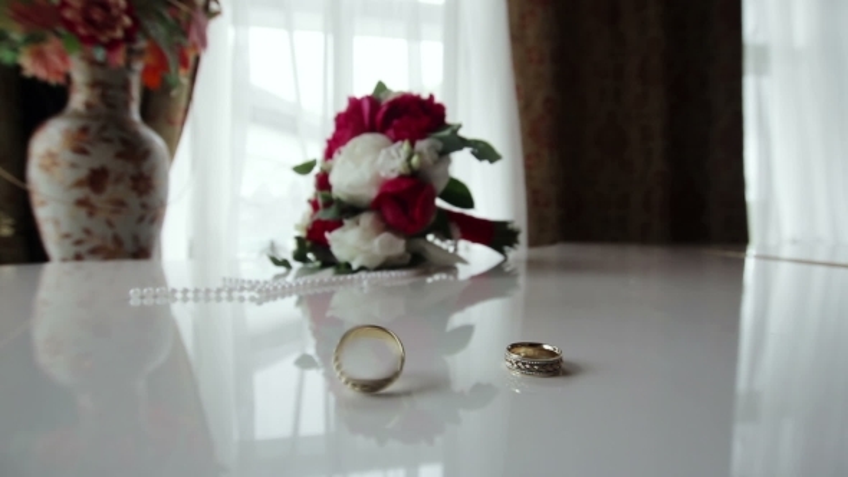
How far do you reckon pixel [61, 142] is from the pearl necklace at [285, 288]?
Close to 41.6 centimeters.
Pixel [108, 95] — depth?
It's roughly 83.3 centimeters from the lens.
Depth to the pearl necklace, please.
About 58.7 centimeters from the camera.
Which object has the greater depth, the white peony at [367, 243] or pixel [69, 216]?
Pixel [69, 216] lies farther out.
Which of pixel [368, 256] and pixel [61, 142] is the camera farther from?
That would be pixel [61, 142].
